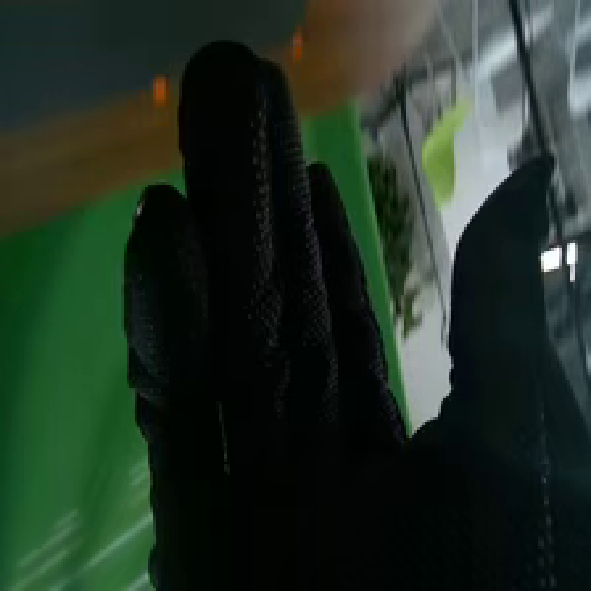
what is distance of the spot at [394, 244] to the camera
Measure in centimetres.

It's about 280.3 centimetres away.

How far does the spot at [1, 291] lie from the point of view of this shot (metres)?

About 0.375 metres.

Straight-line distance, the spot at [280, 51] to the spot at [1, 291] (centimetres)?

They're about 39.0 centimetres apart.

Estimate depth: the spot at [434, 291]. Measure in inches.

Looks like 109.0 inches.

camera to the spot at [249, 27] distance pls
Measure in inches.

The depth is 11.6 inches.

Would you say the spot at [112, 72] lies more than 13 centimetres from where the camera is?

Yes

